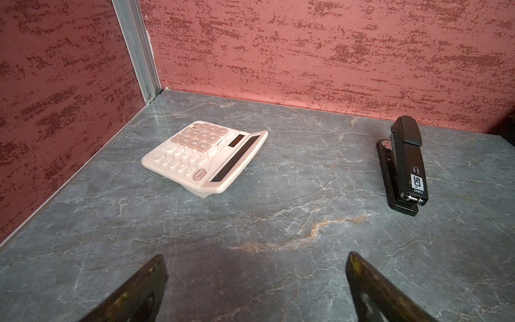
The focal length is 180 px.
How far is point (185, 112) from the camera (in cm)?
35.4
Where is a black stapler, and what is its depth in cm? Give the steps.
Position in the image: (401, 161)
Edges: (394, 122), (413, 215)
Span in the image = √((413 − 394)² + (215 − 122)²) = 95 px
Real span ≈ 14.3 cm
Depth = focal length × real span / span in the image = 180 × 14.3 / 95 = 27.1 cm
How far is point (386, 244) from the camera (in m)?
0.207
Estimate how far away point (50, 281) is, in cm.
15.6
